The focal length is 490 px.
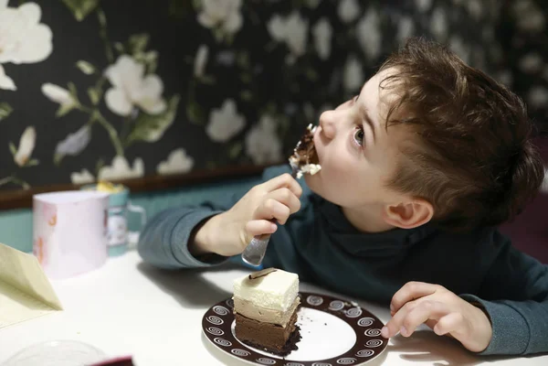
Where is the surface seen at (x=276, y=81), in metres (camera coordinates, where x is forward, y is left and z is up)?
(1.38, -0.01, 0.28)

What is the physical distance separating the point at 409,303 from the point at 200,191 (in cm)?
69

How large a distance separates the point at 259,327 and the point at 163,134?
629 mm

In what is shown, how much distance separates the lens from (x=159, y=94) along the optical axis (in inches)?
45.3

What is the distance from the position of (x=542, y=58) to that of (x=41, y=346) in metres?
2.00

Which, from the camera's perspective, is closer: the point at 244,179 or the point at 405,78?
the point at 405,78

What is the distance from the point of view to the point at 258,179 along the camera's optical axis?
1.38m

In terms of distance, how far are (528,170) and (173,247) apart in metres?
0.61

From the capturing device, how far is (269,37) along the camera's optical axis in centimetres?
134

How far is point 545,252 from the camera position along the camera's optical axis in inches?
47.9

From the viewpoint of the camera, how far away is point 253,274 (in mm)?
719

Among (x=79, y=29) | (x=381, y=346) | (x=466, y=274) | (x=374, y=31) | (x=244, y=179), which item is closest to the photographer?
(x=381, y=346)

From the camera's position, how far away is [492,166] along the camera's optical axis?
0.76 meters

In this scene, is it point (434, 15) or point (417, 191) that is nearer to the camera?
point (417, 191)

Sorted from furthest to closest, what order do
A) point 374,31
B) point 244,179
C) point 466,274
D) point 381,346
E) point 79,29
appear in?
1. point 374,31
2. point 244,179
3. point 79,29
4. point 466,274
5. point 381,346

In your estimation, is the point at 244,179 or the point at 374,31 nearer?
the point at 244,179

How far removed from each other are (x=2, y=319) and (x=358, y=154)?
59cm

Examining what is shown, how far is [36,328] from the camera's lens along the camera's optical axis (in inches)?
28.5

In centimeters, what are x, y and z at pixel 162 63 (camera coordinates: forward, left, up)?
(114, 26, 28)

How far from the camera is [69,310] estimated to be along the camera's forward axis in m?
0.78

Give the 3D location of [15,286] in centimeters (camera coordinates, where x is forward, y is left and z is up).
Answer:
(83, 44, -17)

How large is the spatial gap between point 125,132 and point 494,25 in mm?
1707

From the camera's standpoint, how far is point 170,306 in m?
0.82
